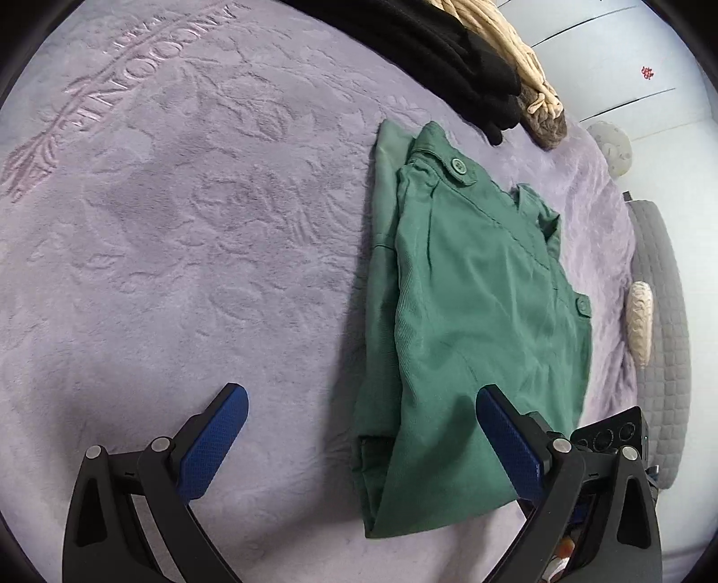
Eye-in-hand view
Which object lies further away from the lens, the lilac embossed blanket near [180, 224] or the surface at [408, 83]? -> The surface at [408, 83].
